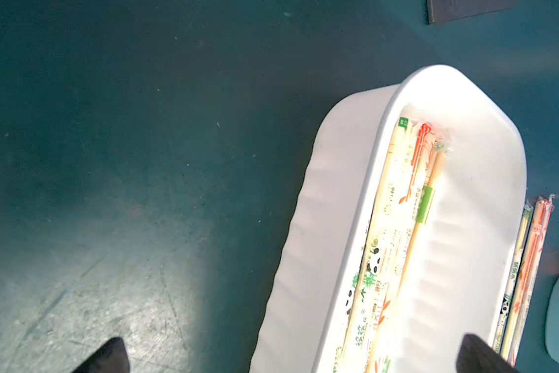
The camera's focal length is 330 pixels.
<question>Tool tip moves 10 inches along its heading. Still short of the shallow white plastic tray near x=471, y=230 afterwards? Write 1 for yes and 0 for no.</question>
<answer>0</answer>
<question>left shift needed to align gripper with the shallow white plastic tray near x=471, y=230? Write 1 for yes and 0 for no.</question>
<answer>0</answer>
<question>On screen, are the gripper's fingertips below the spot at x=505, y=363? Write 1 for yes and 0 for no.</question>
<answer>0</answer>
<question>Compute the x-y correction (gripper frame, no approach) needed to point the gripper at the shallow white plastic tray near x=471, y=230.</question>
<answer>right by 5.1 inches, then down by 2.9 inches</answer>
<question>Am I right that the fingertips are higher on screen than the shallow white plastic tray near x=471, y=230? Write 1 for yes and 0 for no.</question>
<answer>0</answer>
